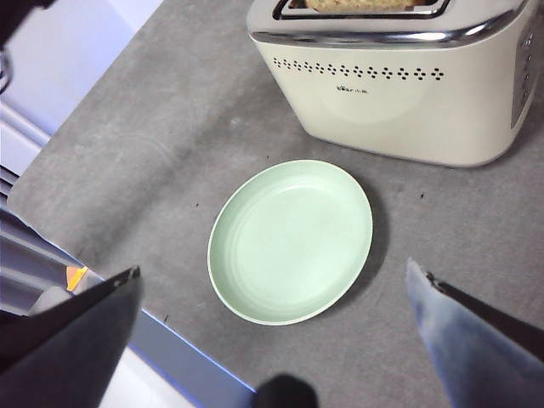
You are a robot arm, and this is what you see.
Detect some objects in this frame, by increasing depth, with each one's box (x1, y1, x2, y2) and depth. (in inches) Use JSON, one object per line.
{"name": "cream toaster", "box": [247, 0, 542, 167], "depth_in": 11.8}
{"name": "light green plate", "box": [208, 161, 372, 326], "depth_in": 17.4}

